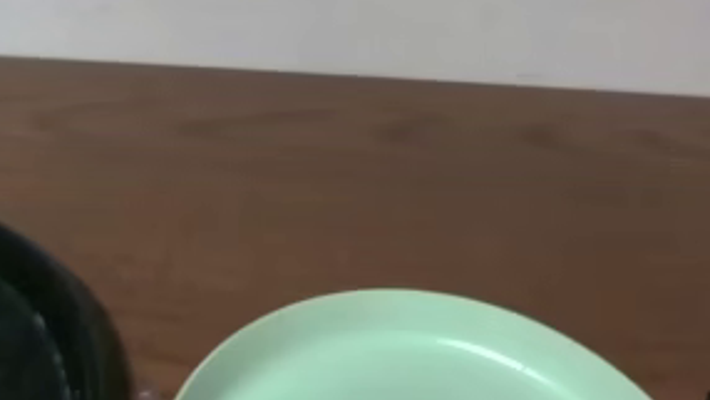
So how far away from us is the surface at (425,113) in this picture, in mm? 589 mm
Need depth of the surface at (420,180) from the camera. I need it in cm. 51 cm
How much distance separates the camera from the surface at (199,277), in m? 0.41 m
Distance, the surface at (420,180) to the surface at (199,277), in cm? 16 cm
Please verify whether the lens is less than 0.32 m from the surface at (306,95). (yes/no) no
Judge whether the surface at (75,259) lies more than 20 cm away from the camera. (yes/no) yes
